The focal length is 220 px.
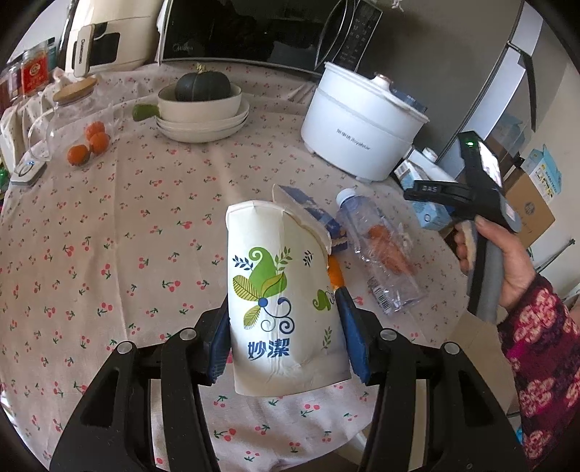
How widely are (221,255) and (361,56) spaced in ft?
1.813

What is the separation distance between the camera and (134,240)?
201 mm

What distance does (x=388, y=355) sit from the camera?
6.6 cm

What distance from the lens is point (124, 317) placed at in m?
0.153

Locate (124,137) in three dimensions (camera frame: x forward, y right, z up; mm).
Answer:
(286, -293, 177)

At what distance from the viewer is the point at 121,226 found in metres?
0.203

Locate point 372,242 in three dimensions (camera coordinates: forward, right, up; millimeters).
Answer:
(289, 112, -7)

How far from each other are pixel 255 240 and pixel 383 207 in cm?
34.6

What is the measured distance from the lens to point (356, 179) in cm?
40.7

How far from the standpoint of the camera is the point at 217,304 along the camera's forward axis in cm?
19.5

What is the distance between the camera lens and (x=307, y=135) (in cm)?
40.2

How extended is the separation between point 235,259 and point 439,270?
368 millimetres

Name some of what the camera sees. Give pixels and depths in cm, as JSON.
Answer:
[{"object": "tablecloth", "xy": [109, 218], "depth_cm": 20.2}]

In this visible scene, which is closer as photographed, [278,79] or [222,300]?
[222,300]

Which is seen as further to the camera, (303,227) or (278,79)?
(278,79)

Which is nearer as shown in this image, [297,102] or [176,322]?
[176,322]

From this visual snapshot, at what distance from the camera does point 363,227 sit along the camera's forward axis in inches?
11.43

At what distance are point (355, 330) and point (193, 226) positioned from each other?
0.695ft
